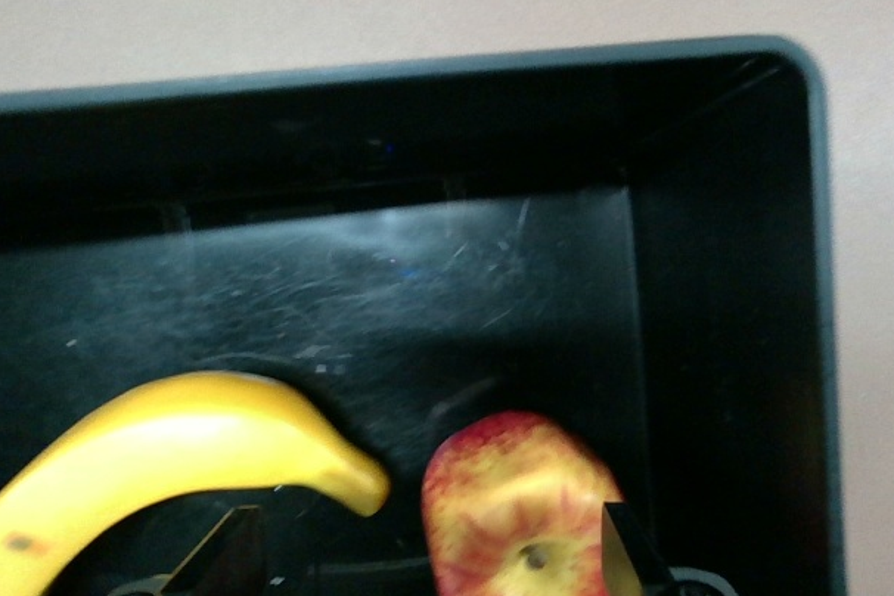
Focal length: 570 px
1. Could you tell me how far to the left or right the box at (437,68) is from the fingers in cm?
0.3 cm right.
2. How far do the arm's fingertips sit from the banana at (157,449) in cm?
Around 9.3 cm.
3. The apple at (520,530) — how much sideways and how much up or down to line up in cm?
2.4 cm right and 0.5 cm down.
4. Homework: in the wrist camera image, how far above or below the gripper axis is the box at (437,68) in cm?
11.3 cm up.
